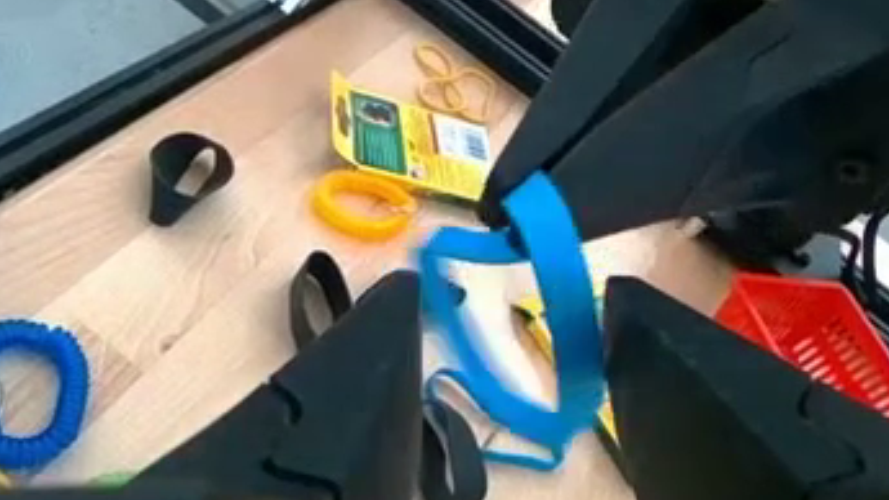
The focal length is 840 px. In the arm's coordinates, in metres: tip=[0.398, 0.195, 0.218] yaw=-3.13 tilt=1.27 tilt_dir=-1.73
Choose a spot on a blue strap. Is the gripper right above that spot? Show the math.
Blue strap: pixel (542, 230)
Going straight down, the gripper lands at: (524, 315)
Offset right in the picture ≈ -0.003 m
Offset up in the picture ≈ 0.006 m
Picture right, in the arm's axes = (cos(yaw), sin(yaw)) = (cos(-3.13), sin(-3.13)) = (-1.000, -0.012)
Picture up, in the arm's axes = (-sin(yaw), cos(yaw)) = (0.012, -1.000)
Move = offset right × picture right + offset up × picture up = -0.003 × (-1.000, -0.012) + 0.006 × (0.012, -1.000) = (0.003, -0.006) m
Target = tip + move = (0.398, 0.195) + (0.003, -0.006) = (0.401, 0.189) m
Distance to move = √(0.003² + (-0.006)²) = 0.007 m
Lined up (within 0.02 m)? 0.007 < 0.02, so yes
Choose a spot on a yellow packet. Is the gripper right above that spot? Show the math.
Yellow packet: pixel (411, 145)
Going straight down, the gripper lands at: (524, 315)
Offset right in the picture ≈ 0.077 m (measured in the arm's xy plane; from this camera angle, the point appears left of the landing spot)
Offset up in the picture ≈ 0.317 m
Picture right, in the arm's axes = (cos(yaw), sin(yaw)) = (cos(-3.13), sin(-3.13)) = (-1.000, -0.012)
Picture up, in the arm's axes = (-sin(yaw), cos(yaw)) = (0.012, -1.000)
Move = offset right × picture right + offset up × picture up = 0.077 × (-1.000, -0.012) + 0.317 × (0.012, -1.000) = (-0.073, -0.318) m
Target = tip + move = (0.398, 0.195) + (-0.073, -0.318) = (0.325, -0.123) m
Distance to move = √((-0.073)² + (-0.318)²) = 0.326 m
Lined up (within 0.02 m)? 0.326 ≥ 0.02, so no
